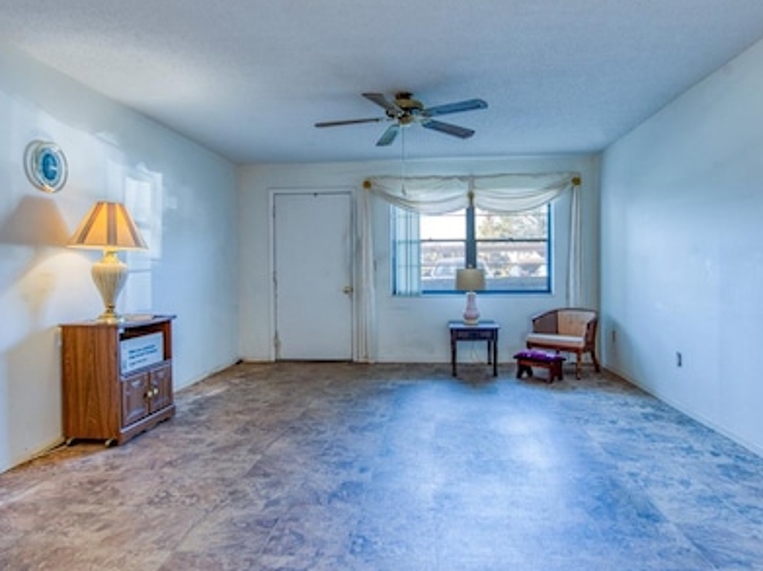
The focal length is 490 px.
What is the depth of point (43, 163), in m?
3.090
